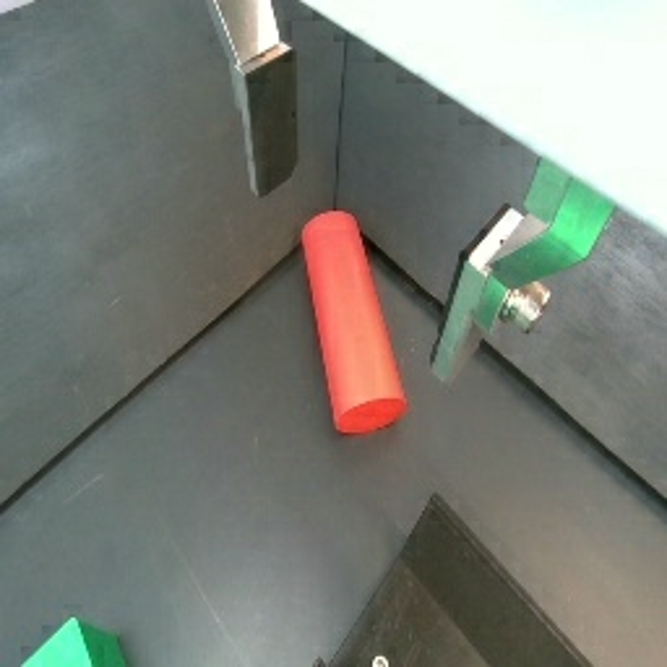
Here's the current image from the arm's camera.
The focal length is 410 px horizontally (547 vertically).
Now find how far the surface at x=551, y=123 is from the wall located at x=418, y=157. (in m)
Answer: 0.319
How much farther from the viewer is the surface at x=207, y=308 than the surface at x=551, y=123, in m?
Answer: 0.280
From the camera, how far is the wall located at x=418, y=157, in m?
Answer: 0.367
How far away does the surface at x=519, y=238 sit from the point where this was shot, in m?
Answer: 0.099
Distance of the surface at x=600, y=483 from the lens, in m?
Answer: 0.288
What is the distance between the camera and the surface at x=168, y=254, in m?
Answer: 0.327
How far is the surface at x=168, y=254 to the surface at x=519, y=238, in m?
Answer: 0.289
please estimate depth for the surface at x=595, y=407
(in m)
Answer: 0.295
